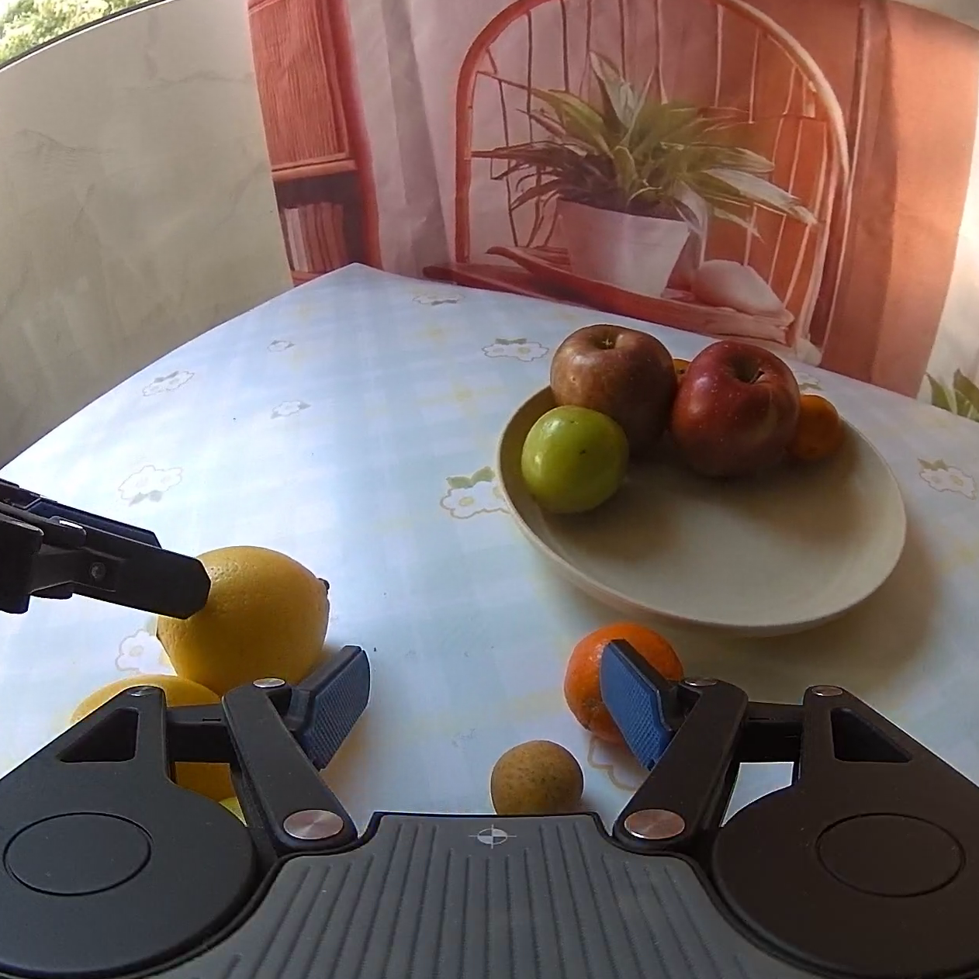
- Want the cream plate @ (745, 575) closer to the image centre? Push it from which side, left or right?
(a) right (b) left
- a
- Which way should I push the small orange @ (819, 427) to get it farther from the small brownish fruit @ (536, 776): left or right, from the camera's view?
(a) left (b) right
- b
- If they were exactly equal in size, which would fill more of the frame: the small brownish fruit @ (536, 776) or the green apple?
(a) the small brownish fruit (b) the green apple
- a
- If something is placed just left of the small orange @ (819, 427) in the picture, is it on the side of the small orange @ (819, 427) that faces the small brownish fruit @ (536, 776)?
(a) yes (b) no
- a
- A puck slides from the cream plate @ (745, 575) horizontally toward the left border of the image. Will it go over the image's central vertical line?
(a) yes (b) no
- a
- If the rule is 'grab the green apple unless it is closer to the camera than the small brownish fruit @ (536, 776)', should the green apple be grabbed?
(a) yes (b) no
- a
